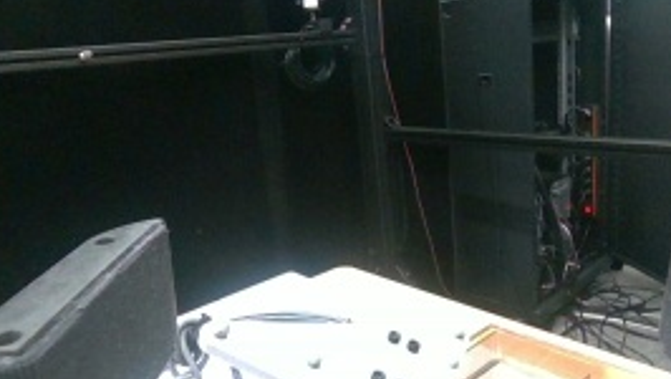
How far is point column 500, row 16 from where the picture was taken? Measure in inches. About 63 inches from the camera.
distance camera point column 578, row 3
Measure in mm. 1904 millimeters or so.
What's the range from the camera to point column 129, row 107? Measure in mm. That's 1178 millimeters.
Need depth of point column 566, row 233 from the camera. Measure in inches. 73 inches or so.
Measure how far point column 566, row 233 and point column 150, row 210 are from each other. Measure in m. Around 1.37 meters, point to point.
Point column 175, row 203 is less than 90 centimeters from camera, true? No
